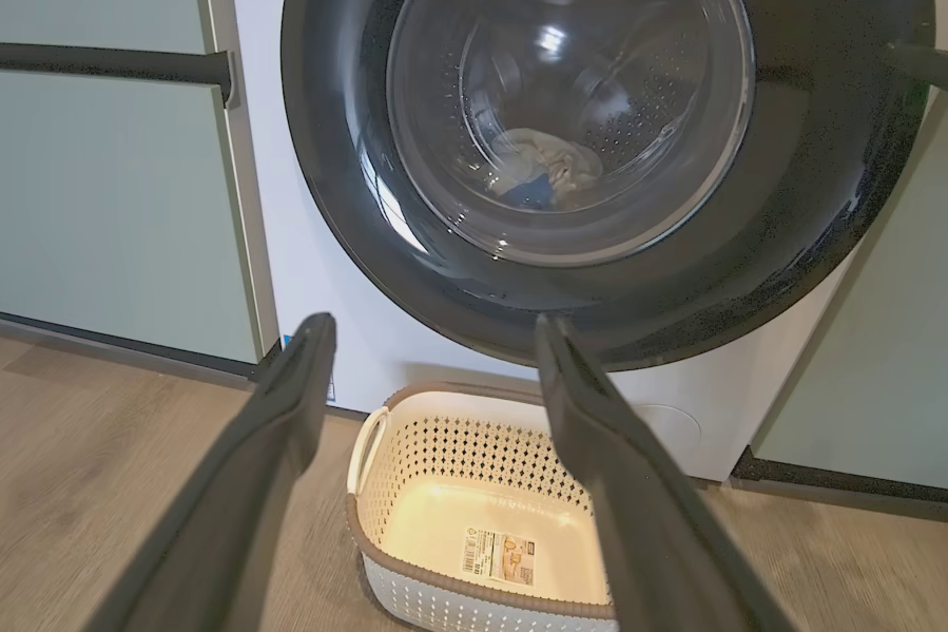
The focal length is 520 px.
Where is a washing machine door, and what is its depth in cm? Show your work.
Pixel: (820, 205)
Endpoints: (290, 129), (917, 129)
Apparent span = 917 - 290 = 627 px
Actual span: about 49.0 cm
Depth = focal length * actual span / apparent span = 520 * 49.0 / 627 = 40.6 cm
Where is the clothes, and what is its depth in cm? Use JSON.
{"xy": [550, 168], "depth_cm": 49.8}
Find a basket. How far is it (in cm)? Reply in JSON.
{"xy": [462, 446], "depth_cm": 63.1}
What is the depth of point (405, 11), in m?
0.455
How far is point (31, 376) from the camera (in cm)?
79.1
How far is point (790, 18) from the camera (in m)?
0.360
